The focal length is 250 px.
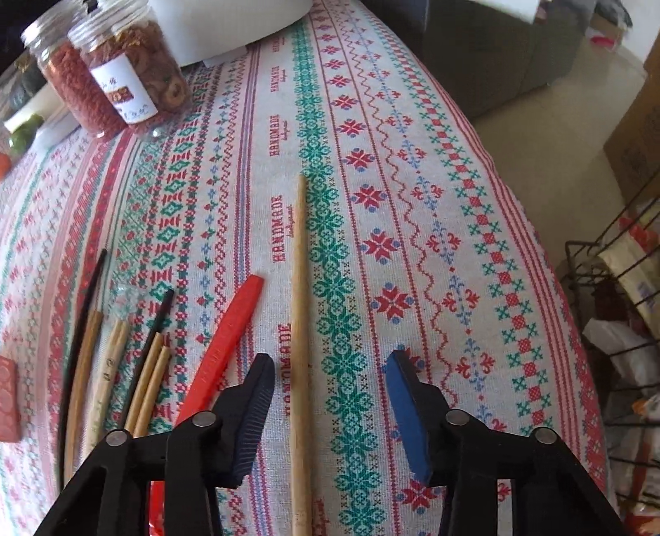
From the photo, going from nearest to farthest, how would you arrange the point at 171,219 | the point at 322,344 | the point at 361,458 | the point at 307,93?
the point at 361,458 → the point at 322,344 → the point at 171,219 → the point at 307,93

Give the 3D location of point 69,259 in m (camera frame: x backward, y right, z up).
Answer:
(-0.161, -0.191, 0.013)

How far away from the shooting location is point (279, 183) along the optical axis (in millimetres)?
164

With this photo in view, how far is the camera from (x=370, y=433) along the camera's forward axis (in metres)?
0.113

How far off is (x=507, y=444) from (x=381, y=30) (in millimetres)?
334

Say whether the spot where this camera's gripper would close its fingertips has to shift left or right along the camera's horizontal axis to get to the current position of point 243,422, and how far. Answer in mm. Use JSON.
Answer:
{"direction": "left", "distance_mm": 27}

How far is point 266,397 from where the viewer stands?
10.4 centimetres

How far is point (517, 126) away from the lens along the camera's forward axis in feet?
1.948

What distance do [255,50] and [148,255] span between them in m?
0.222

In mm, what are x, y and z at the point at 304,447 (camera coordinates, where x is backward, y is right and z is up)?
(-111, -11, -70)

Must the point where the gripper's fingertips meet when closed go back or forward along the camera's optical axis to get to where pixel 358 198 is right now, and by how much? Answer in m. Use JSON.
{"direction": "forward", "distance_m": 0.026}

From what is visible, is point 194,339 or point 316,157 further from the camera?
point 316,157

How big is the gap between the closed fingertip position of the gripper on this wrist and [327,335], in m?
0.012

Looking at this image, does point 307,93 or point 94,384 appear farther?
point 307,93

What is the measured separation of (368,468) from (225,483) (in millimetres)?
66

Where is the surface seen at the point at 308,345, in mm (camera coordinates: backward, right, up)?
(-130, -10, -29)

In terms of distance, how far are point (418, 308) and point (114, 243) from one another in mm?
186

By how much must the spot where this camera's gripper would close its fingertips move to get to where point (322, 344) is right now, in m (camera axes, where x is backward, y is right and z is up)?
(0.000, -0.005, 0.007)

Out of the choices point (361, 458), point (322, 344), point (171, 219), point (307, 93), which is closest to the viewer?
point (361, 458)

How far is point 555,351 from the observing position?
114mm

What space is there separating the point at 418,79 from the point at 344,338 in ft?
0.659

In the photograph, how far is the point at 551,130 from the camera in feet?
1.970

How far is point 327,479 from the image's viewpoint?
10.7cm

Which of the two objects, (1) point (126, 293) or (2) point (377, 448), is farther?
(1) point (126, 293)

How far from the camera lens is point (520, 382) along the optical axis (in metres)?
0.112

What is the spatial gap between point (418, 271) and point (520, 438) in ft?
0.292

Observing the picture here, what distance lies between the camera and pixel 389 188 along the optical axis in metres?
0.157
